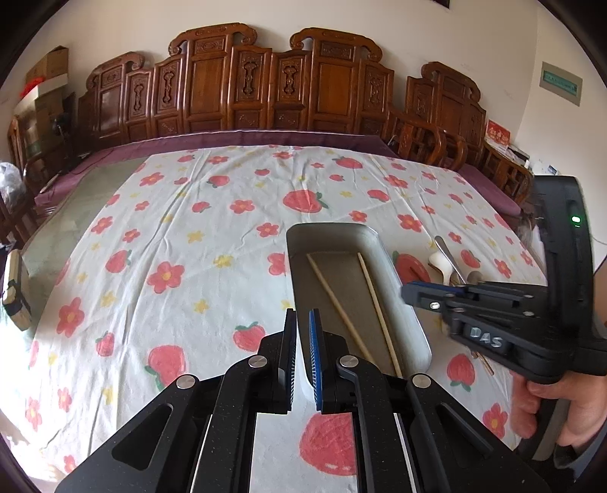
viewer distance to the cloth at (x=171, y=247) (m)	0.318
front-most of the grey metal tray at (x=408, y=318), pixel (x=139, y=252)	grey metal tray at (x=408, y=318)
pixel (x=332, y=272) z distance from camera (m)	0.313
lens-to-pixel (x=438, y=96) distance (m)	1.029
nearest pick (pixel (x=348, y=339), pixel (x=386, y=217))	pixel (x=348, y=339)
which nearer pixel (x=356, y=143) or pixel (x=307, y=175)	pixel (x=307, y=175)
